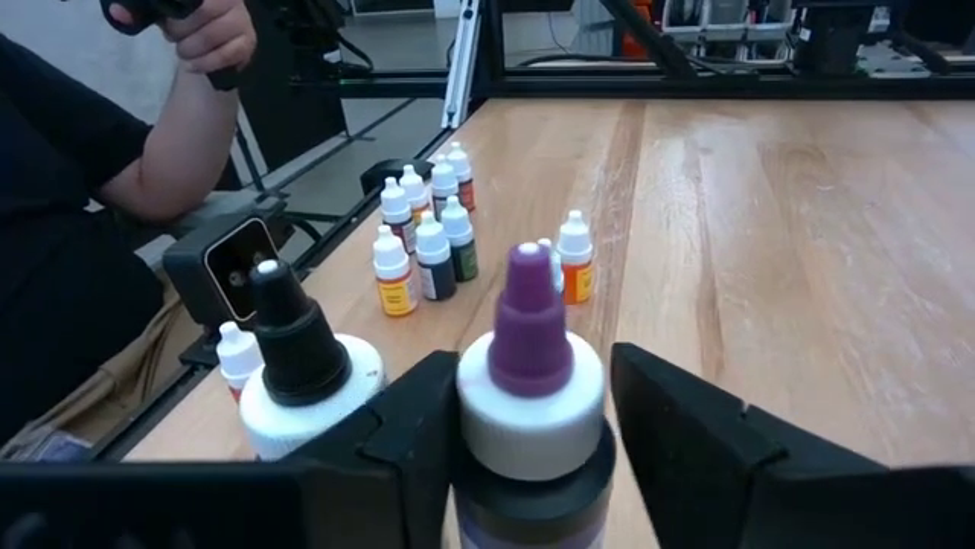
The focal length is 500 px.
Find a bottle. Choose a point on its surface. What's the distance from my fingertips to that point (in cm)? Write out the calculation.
Where the fingertips would meet: pixel (537, 360), depth ~ 10.9 cm
Bottle: pixel (537, 462), depth ~ 8.4 cm
Forward = object depth - fingertip depth = 8.4 - 10.9 = -2.5 cm
Right of the fingertips ~ -0.3 cm
Down from the fingertips ~ 1.3 cm
Straight-line distance = sqrt(forward**2 + right**2 + down**2) = sqrt((-2.5)**2 + (-0.3)**2 + 1.3**2) = 2.8 cm
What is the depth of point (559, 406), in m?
0.082
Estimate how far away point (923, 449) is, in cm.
17.4
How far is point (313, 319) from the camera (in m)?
0.085
